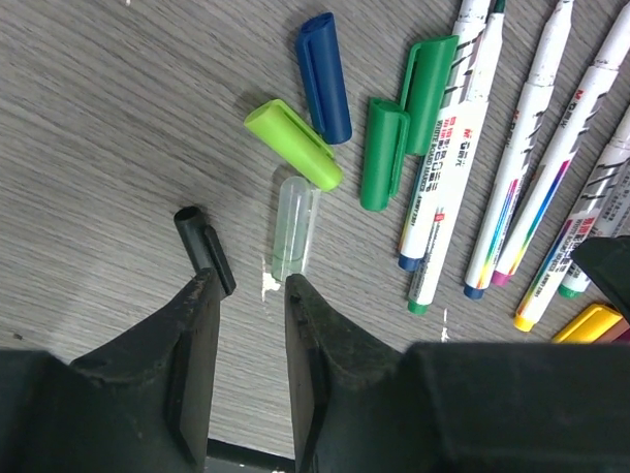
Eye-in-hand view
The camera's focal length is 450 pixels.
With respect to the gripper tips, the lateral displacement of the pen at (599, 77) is 132 millimetres to the right.
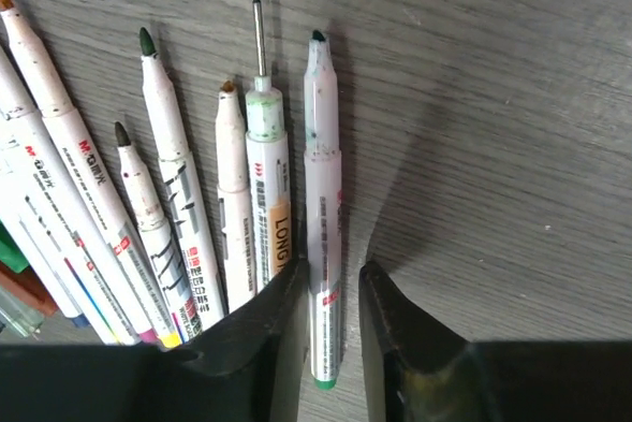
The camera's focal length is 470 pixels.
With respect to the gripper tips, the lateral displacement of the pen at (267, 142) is 16 millimetres to the left.
